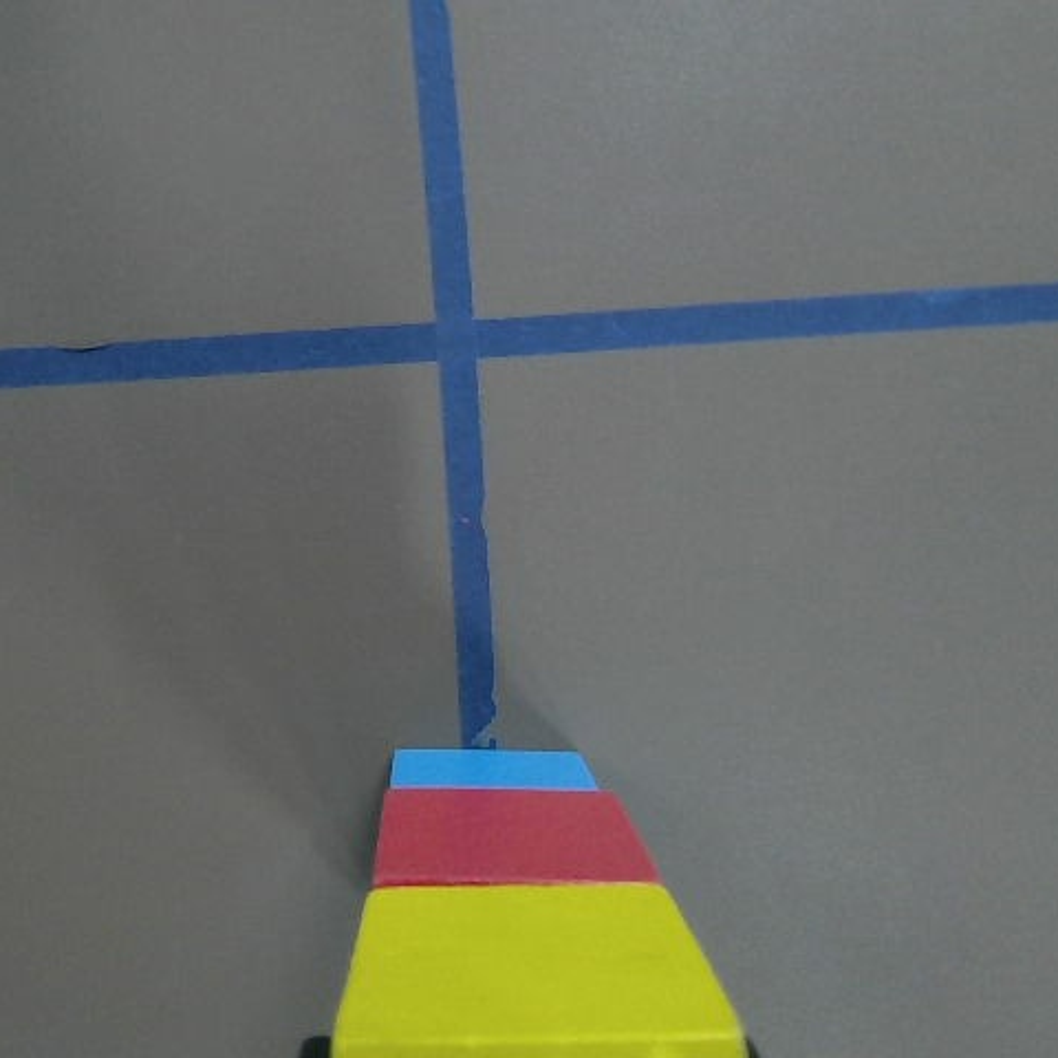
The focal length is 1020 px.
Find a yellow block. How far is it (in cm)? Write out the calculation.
Position in the image: (490, 970)
Endpoints: (351, 970), (710, 970)
Size in pixels = 710 − 351 = 359 px
Real size ≈ 5.2 cm
Depth = focal length × real size / size in pixels = 1020 × 5.2 / 359 = 14.8 cm
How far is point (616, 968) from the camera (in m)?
0.149
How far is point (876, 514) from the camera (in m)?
0.270
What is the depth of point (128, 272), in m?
0.262
